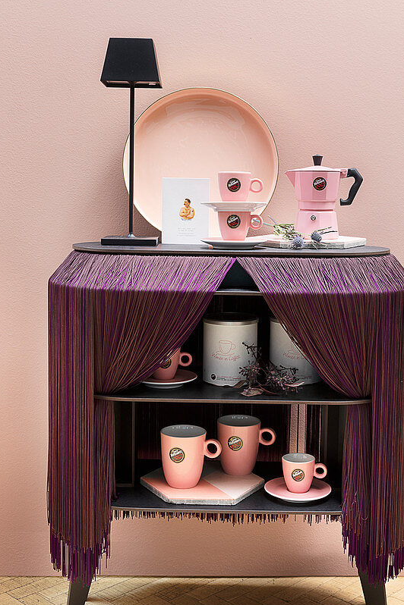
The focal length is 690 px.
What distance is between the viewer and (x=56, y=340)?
1589 millimetres

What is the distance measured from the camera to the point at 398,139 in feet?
6.31

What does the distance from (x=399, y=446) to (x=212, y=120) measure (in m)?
0.96

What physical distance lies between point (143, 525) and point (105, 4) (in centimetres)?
148

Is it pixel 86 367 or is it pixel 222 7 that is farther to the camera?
pixel 222 7

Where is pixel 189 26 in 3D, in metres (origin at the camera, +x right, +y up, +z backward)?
(-0.03, 0.76, -1.87)

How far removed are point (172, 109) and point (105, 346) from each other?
704mm

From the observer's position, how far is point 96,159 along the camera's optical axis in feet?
6.30

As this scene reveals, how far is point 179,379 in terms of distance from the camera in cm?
171

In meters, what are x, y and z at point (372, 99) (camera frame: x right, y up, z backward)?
(0.48, 0.57, -1.91)

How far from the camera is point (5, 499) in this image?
2046 millimetres

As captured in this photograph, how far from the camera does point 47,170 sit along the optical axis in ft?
6.31

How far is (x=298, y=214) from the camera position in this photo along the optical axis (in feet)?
5.58

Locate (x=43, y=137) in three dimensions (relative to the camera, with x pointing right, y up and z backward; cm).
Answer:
(-44, 46, -191)

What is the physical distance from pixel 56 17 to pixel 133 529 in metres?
1.47

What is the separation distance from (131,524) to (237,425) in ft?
1.80

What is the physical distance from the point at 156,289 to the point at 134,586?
3.24 ft

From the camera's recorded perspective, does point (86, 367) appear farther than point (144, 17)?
No

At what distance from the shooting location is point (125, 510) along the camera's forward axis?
1.66m

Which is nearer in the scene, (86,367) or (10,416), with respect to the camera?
(86,367)

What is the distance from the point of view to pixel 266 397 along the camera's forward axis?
157 centimetres
